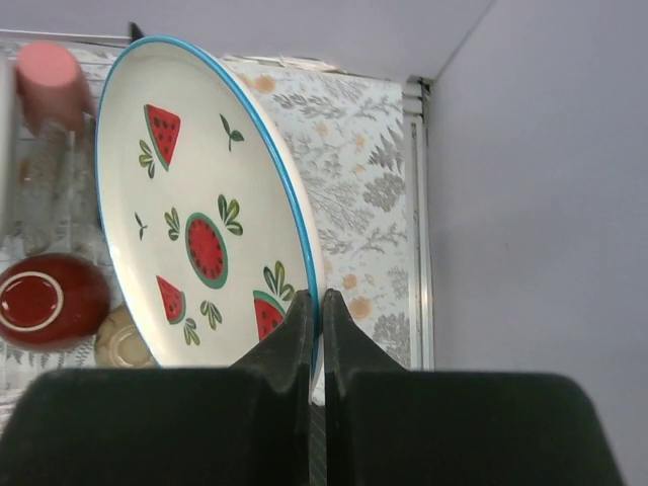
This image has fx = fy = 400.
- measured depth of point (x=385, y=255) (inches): 22.4
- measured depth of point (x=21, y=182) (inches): 19.5
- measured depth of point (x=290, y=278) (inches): 6.5
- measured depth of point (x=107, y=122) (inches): 8.9
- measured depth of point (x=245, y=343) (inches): 8.2
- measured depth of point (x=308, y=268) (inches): 5.4
